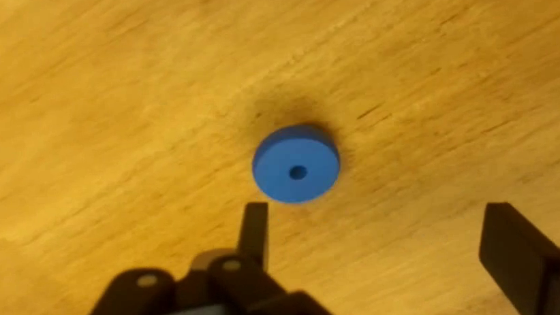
Of the spot at column 531, row 259 and the spot at column 182, row 90, is the latter farther from the camera? Answer in JSON.
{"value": true}
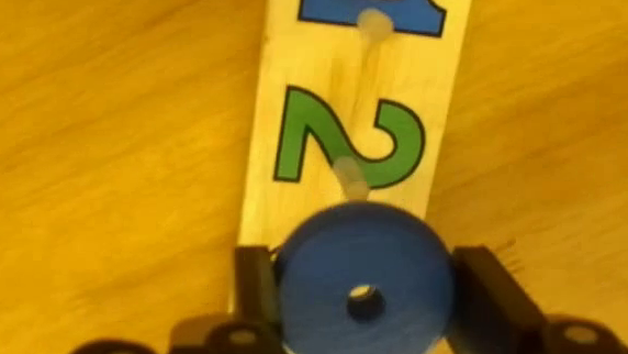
Of the blue disc at column 321, row 329 and the rack at column 351, row 69, is the latter farther from the camera? Answer in JSON.
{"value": true}
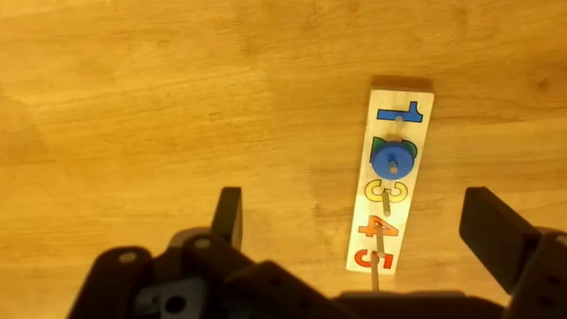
Of the spot at column 252, row 4 and the table at column 118, row 138, is the latter farther from the camera? Answer in JSON.
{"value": true}
